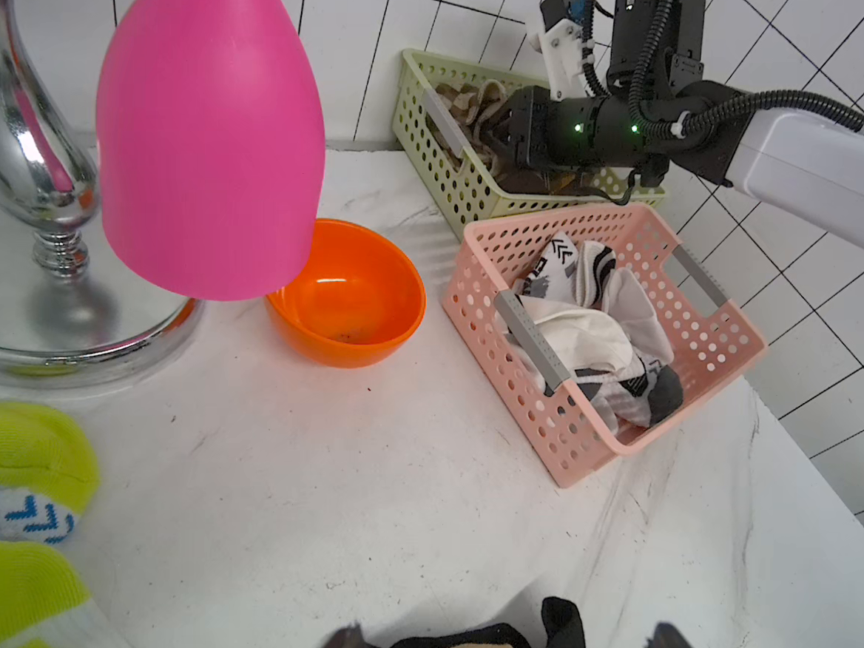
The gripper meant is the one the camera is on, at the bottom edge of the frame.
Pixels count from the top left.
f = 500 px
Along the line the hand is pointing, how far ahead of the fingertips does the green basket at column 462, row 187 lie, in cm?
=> Approximately 44.8 centimeters.
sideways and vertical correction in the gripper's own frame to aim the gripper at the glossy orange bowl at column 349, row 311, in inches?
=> Left: 4.2 inches / down: 2.0 inches.
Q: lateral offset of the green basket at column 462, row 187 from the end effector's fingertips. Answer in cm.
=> Left: 2.6 centimeters.
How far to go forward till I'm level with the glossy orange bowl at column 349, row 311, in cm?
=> Approximately 29.7 centimeters.
